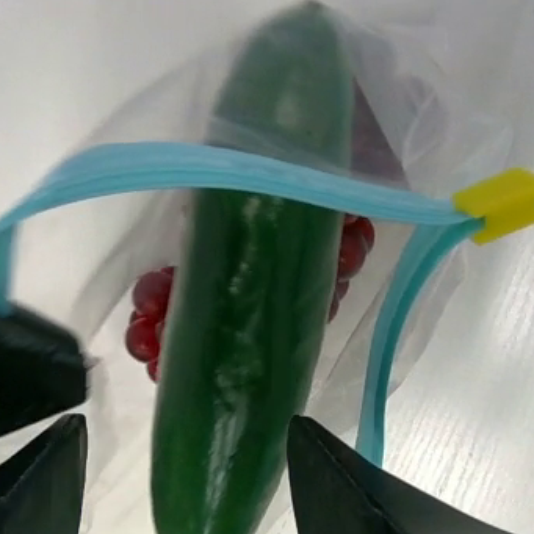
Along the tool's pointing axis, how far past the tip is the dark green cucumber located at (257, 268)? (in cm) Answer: approximately 4.1 centimetres
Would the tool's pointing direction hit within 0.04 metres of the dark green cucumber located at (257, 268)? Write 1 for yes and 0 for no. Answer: 1
